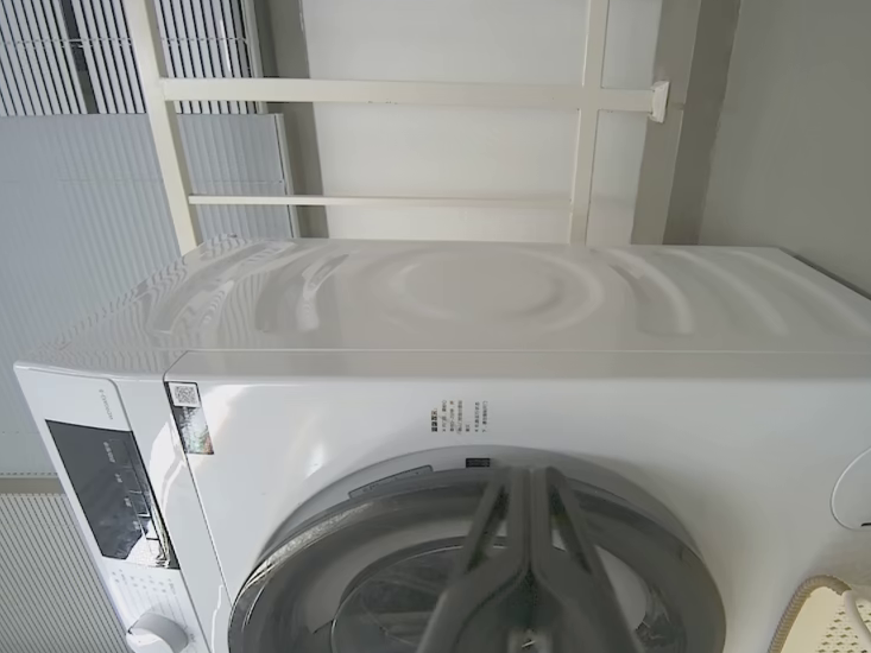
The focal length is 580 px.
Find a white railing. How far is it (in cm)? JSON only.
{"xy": [588, 99], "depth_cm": 108.3}
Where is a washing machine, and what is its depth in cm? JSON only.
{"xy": [288, 407], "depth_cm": 44.3}
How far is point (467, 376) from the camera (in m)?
0.442
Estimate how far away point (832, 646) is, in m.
0.582
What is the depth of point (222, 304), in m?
0.548
